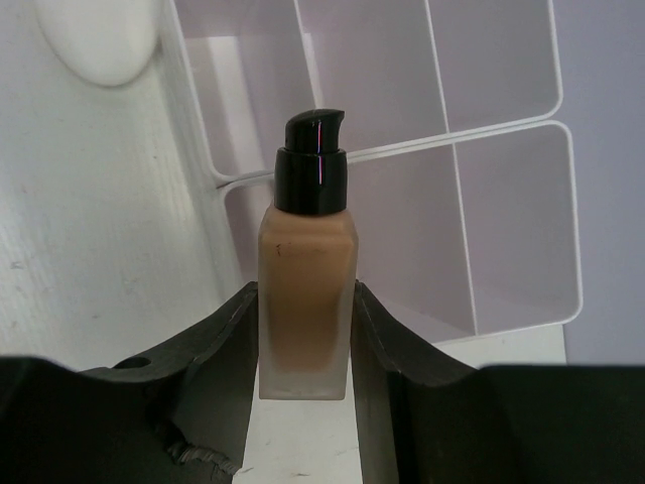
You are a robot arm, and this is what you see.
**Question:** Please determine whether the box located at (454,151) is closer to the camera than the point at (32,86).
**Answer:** yes

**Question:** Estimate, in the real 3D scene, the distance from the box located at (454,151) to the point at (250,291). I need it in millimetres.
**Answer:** I get 110 mm.

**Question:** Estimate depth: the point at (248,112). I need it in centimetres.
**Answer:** The camera is 24.8 cm from the point at (248,112).

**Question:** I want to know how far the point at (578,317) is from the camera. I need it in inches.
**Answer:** 14.9 in, roughly.

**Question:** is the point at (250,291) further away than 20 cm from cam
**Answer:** no

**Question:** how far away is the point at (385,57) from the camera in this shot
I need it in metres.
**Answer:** Its depth is about 0.194 m.

